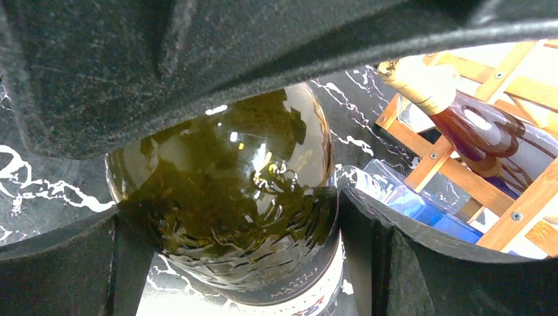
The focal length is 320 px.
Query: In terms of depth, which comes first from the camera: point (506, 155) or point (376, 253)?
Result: It looks like point (376, 253) is nearer.
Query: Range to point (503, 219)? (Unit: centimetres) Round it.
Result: It's roughly 28 cm from the lens.
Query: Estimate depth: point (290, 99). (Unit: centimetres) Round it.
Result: Looks like 10 cm.
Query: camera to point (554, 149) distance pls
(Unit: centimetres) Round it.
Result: I'd estimate 30 cm.
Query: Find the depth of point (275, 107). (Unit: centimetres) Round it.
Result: Roughly 9 cm.
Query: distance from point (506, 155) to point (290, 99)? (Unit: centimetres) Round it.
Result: Roughly 29 cm.
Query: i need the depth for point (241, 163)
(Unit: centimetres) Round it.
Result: Approximately 9 cm.
